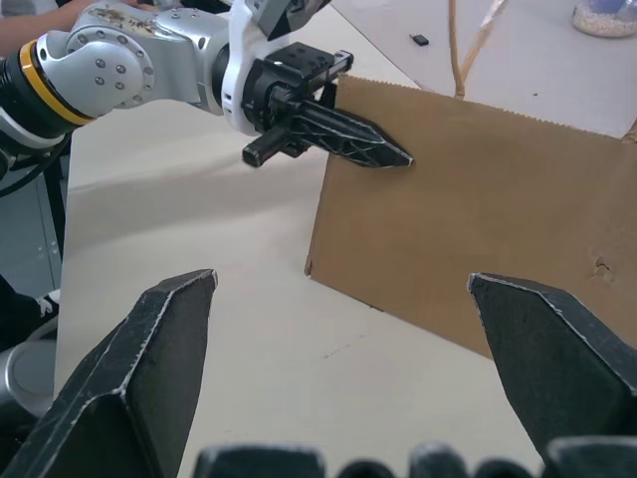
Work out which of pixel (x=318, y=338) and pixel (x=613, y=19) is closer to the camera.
pixel (x=318, y=338)
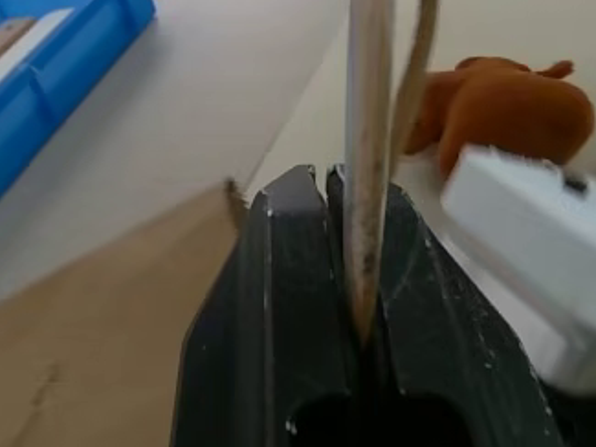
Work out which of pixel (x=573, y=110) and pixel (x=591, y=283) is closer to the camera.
pixel (x=591, y=283)
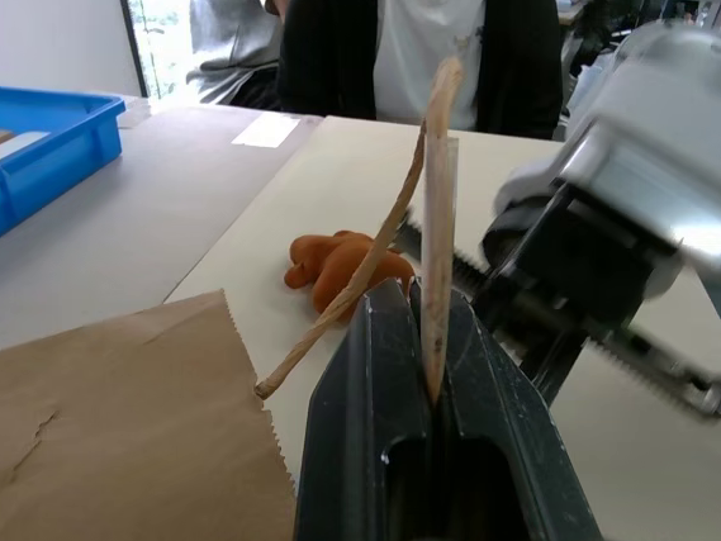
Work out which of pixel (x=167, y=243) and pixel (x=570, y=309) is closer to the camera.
pixel (x=570, y=309)
